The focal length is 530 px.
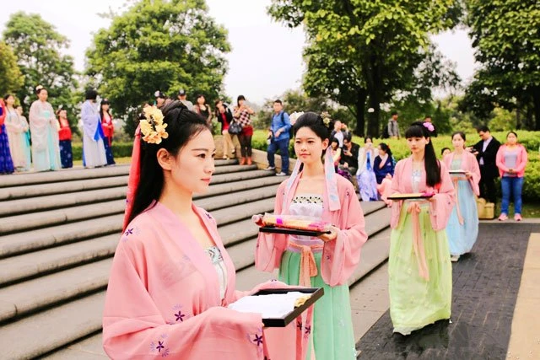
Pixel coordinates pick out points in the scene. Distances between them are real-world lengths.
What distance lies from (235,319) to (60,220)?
5602 millimetres

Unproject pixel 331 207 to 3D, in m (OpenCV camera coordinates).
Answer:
(0.45, 0.20, 3.86)

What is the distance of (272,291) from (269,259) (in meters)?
1.57

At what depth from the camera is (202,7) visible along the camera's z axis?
35.4 meters

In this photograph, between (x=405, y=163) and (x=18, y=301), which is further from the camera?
(x=405, y=163)

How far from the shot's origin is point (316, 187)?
4047 millimetres

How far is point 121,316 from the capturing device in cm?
199

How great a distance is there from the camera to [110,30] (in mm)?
33656

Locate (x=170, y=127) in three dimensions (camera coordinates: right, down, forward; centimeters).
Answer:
(-43, -22, 225)

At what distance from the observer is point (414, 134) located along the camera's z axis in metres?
5.84

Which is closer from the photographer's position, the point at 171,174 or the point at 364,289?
the point at 171,174

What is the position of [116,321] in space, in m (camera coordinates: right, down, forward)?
(-0.58, 0.53, 1.99)

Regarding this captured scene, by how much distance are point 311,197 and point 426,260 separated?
239cm

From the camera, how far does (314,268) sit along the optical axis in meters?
3.82

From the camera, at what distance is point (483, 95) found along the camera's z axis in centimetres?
2489

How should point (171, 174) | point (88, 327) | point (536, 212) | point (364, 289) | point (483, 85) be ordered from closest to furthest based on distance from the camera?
point (171, 174) → point (88, 327) → point (364, 289) → point (536, 212) → point (483, 85)

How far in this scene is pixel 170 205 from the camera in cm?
229

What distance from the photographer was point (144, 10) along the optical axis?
33.6 m

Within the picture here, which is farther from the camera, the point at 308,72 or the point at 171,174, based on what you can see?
the point at 308,72

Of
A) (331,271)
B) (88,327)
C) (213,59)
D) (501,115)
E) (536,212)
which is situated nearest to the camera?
(331,271)

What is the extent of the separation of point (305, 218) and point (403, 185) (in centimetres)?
288

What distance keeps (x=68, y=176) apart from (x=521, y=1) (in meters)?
18.9

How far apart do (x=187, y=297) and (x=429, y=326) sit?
4.23 metres
